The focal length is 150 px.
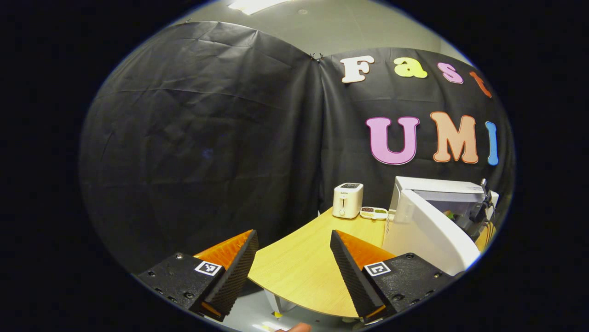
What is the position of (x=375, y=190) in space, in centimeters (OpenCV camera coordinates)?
(47.9, 14.5, 75.9)

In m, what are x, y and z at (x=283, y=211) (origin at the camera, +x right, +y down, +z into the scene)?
(-0.050, 0.247, 0.714)

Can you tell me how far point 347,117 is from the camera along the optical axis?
0.848 metres

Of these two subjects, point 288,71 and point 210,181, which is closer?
point 210,181

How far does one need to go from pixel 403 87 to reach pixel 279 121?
784mm

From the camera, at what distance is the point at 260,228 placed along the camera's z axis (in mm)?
616

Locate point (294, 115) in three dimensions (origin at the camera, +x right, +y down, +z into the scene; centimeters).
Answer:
(0.7, -32.6, 74.6)

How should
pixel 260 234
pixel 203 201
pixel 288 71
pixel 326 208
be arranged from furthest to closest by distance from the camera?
pixel 326 208
pixel 288 71
pixel 260 234
pixel 203 201

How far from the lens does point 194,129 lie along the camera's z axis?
41.0 cm

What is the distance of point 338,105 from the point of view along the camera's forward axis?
0.881m

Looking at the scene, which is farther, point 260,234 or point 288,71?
point 288,71

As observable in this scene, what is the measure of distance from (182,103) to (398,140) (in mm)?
1005

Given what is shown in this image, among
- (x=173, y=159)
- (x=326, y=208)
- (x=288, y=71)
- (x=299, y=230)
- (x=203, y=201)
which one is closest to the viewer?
(x=173, y=159)

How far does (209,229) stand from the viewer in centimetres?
44.9

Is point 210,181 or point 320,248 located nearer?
point 320,248

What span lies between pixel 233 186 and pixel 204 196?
0.394 ft

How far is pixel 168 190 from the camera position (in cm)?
35.1

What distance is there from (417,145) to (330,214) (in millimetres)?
635

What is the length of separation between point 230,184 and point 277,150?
28.0 cm

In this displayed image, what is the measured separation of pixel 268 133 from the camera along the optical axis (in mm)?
633

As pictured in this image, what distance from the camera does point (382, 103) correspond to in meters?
0.671

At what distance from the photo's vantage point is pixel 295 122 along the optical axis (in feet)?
2.448

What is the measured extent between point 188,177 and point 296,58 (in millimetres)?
1054
